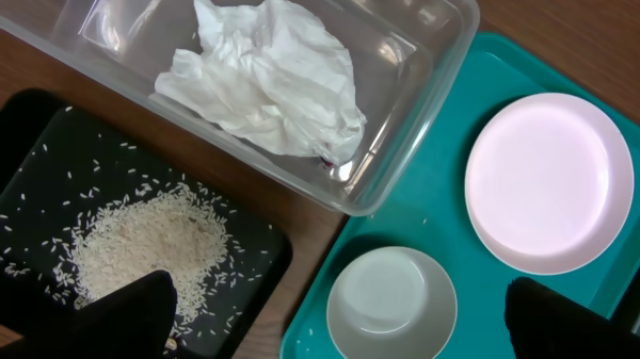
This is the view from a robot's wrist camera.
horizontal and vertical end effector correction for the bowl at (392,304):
Right: 5.2 centimeters / down: 21.1 centimeters.
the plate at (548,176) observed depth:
37.3 centimeters.
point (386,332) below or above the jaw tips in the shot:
Below.
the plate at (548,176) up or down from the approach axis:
Down.
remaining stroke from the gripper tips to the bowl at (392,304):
18.8 centimeters.
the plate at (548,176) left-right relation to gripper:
Right.
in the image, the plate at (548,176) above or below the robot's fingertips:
Above.
